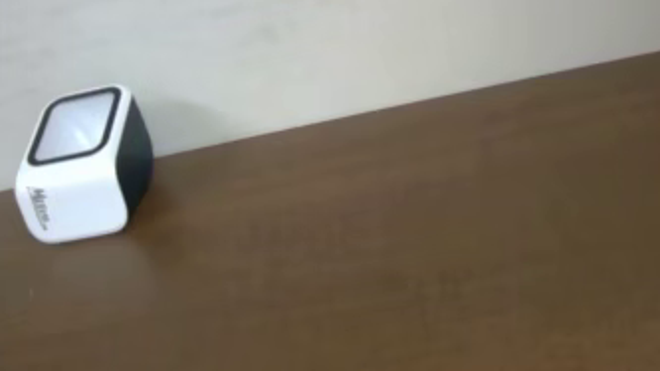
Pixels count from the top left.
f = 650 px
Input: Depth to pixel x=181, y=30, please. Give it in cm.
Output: 59.7 centimetres
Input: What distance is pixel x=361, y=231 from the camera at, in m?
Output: 0.454 metres
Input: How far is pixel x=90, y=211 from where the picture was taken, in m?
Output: 0.525 metres
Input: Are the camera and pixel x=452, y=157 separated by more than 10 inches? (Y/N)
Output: Y
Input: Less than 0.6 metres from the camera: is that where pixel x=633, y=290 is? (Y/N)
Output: Y
